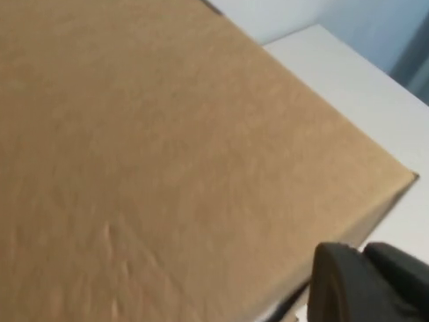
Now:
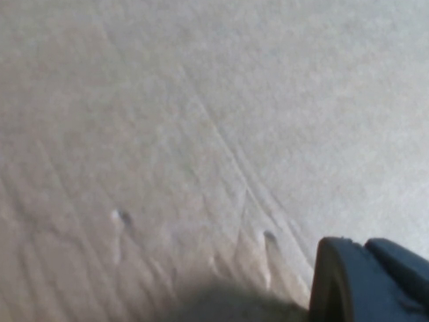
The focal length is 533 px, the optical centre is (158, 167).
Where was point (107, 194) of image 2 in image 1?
[10, 212]
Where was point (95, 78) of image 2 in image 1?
[2, 159]
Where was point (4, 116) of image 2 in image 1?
out of view
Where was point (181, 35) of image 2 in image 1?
[54, 127]
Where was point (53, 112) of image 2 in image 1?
out of view
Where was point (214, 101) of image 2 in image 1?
[74, 157]
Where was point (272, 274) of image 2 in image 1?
[108, 235]
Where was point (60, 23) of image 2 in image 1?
out of view
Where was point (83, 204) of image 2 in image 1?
out of view
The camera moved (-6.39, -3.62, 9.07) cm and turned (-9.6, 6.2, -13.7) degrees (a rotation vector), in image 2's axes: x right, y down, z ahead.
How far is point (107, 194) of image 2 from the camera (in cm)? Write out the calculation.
Match in image 1: (10, 212)
Lens distortion: small
With the camera's turn undone = (10, 212) rotated by (9.6, -6.2, 13.7) degrees = (-51, 78)
Parallax in x = -51 - 107 = -158 px
Pixels from centre = -51 - 158 = -209 px
Depth = (focal length * move right - pixels from centre * move ahead) / parallax = (533 * (-6.39) - (-209) * 9.07) / (-158) = (-3405.87 - (-1895.63)) / (-158) = -1510.24 / (-158) = 9.6 cm
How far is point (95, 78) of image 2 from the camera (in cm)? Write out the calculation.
Match in image 1: (2, 159)
Lens distortion: small
With the camera's turn undone = (2, 159) rotated by (9.6, -6.2, 13.7) degrees = (-49, 21)
Parallax in x = -49 - 95 = -144 px
Pixels from centre = -49 - 158 = -207 px
Depth = (focal length * move right - pixels from centre * move ahead) / parallax = (533 * (-6.39) - (-207) * 9.07) / (-144) = (-3405.87 - (-1877.49)) / (-144) = -1528.38 / (-144) = 10.6 cm
